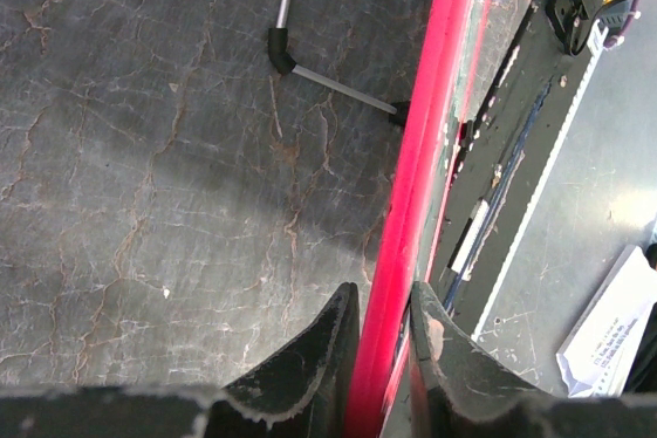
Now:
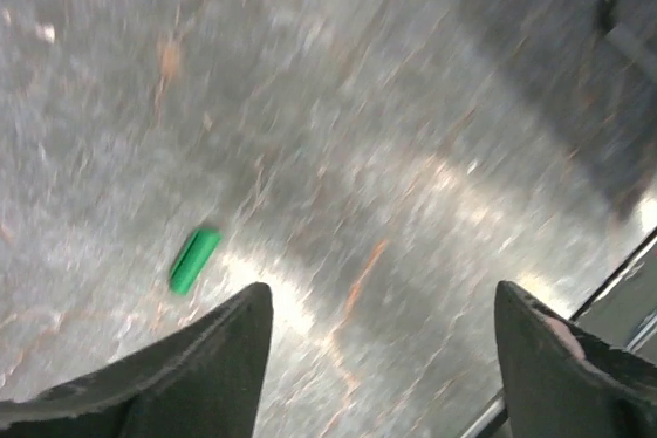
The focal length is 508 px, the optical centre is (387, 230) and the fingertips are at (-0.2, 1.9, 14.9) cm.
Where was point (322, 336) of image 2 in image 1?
out of view
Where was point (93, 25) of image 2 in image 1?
out of view
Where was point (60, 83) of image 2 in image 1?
out of view
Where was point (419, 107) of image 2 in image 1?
[49, 258]
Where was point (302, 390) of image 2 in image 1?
out of view
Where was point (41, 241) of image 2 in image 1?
out of view
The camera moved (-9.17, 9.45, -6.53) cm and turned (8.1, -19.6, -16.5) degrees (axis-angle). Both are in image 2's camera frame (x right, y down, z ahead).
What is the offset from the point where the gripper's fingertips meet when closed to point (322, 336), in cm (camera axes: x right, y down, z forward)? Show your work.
In image 1: out of view, so can't triangulate
Estimated depth: about 34.0 cm
Right of the camera = (x - centre x) * depth / focal length = (322 - 387) * 34.0 / 508 = -4.4 cm
Down from the camera = (y - centre y) * depth / focal length = (336 - 230) * 34.0 / 508 = 7.1 cm
From the fingertips = (right, down, depth) - fingertips = (-4.4, 7.1, 34.0) - (-0.2, 1.9, 14.9) = (-4.2, 5.2, 19.1) cm
Between the fingers? no
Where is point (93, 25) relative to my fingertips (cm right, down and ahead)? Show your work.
In image 1: out of view, so can't triangulate
Estimated depth: about 25.6 cm
Right of the camera: about -15.0 cm
Down from the camera: about -10.5 cm
From the fingertips = (right, down, depth) - fingertips = (-15.0, -10.5, 25.6) - (-0.2, 1.9, 14.9) = (-14.8, -12.4, 10.7) cm
Between the fingers? no
